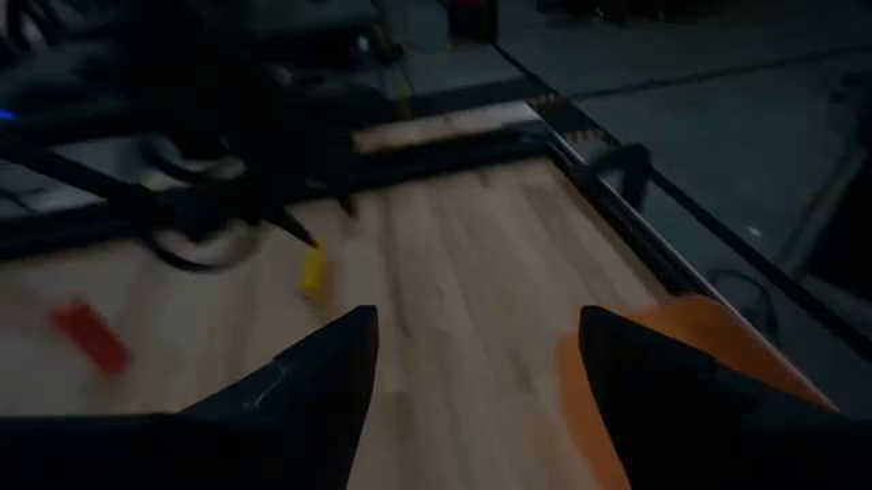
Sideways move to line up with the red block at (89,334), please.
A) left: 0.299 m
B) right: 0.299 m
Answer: A) left: 0.299 m
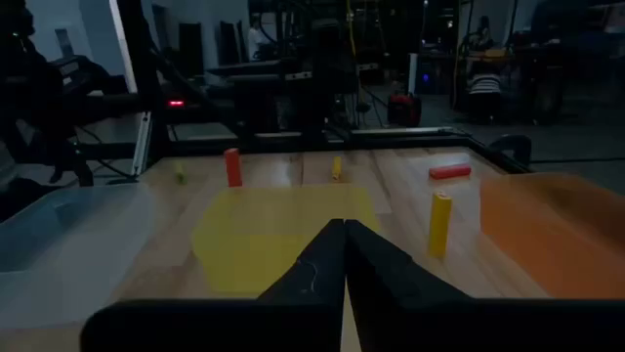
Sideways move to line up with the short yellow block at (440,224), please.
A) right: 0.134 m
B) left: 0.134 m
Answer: A) right: 0.134 m
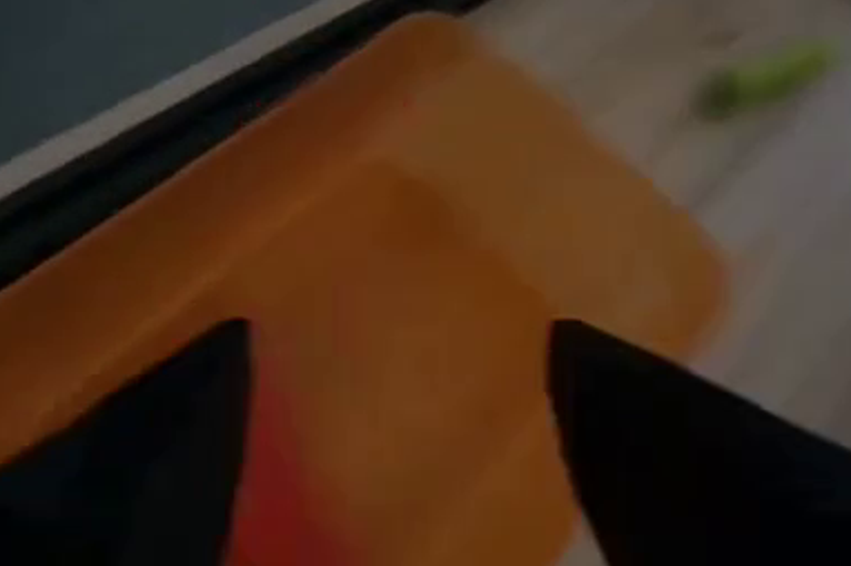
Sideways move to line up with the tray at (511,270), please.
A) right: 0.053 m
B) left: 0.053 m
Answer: A) right: 0.053 m
